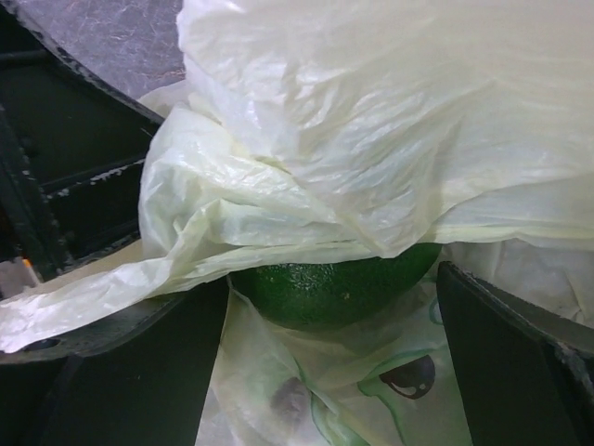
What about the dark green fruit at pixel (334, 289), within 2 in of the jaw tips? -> Yep
